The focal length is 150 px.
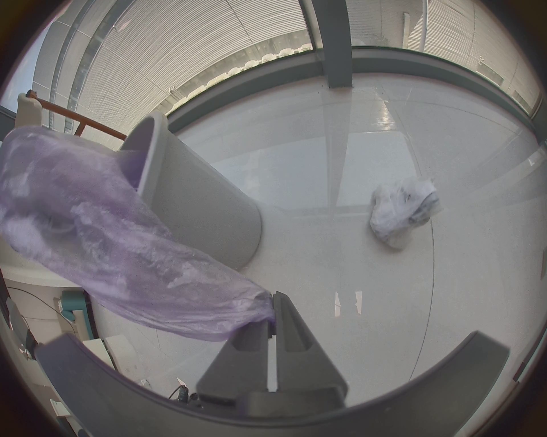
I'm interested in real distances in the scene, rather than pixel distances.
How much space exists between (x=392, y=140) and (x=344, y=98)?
0.500 ft

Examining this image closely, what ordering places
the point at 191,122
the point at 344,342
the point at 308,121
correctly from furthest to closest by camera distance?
the point at 191,122
the point at 308,121
the point at 344,342

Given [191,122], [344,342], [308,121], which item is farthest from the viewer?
[191,122]

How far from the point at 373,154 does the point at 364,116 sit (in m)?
0.099

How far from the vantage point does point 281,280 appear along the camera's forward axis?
266mm

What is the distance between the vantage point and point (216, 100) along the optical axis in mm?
388

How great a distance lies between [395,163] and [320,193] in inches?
6.28

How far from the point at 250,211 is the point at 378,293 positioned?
0.858 ft

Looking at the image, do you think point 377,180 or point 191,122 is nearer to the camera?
point 377,180

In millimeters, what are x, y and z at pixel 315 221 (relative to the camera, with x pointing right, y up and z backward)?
(77, -4, -262)

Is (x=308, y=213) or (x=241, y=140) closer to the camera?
(x=308, y=213)

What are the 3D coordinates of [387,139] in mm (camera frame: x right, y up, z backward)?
(227, 156, -221)

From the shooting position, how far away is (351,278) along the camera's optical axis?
0.216 metres

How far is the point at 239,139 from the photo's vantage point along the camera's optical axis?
35.5 centimetres

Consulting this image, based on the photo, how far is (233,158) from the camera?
0.352 meters

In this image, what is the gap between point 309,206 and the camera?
26.9 cm

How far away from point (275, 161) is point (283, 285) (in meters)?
0.254

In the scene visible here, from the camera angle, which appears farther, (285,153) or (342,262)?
(285,153)

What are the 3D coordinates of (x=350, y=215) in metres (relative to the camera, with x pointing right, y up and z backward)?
(0.134, 0.005, -0.235)

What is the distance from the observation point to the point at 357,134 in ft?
0.807

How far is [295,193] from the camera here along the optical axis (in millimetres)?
281

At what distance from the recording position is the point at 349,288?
0.215 meters

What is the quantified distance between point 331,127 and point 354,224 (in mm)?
209
